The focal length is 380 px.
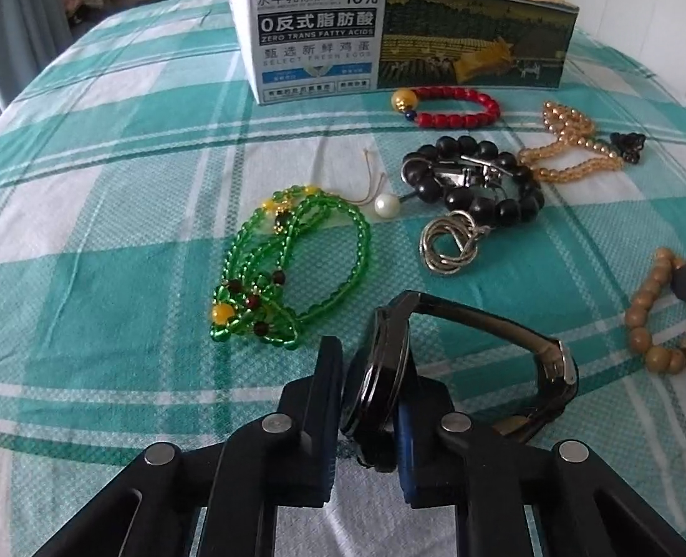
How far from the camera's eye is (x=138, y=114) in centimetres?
23.9

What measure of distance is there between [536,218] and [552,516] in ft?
0.51

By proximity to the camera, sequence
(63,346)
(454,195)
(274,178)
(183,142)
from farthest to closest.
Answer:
(183,142)
(274,178)
(454,195)
(63,346)

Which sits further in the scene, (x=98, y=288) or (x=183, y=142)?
(x=183, y=142)

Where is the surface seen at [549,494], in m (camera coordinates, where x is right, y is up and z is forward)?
(0.041, -0.046, 0.062)

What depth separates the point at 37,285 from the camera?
14.5 centimetres

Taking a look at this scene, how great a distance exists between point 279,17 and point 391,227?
0.499ft

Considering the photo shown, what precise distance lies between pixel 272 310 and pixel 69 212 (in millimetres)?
145

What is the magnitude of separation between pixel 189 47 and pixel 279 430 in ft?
1.31

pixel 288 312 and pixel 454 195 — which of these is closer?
pixel 288 312

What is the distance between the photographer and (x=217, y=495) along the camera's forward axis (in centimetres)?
5.9

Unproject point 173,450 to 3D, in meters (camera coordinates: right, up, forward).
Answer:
(-0.036, -0.037, 0.070)

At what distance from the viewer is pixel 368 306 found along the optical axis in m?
0.15

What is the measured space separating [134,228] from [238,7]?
159 mm

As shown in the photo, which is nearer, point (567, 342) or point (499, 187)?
point (567, 342)

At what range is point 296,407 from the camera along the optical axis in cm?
8.8

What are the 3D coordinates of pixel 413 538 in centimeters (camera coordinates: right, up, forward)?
(2.0, -7.8, 9.4)

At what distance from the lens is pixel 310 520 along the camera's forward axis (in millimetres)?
98

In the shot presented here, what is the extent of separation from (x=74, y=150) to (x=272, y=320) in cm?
21.2

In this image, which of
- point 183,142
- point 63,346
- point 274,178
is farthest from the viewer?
point 183,142

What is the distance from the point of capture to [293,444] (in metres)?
0.08

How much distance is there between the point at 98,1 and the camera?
1.39m

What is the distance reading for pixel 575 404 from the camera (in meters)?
0.12
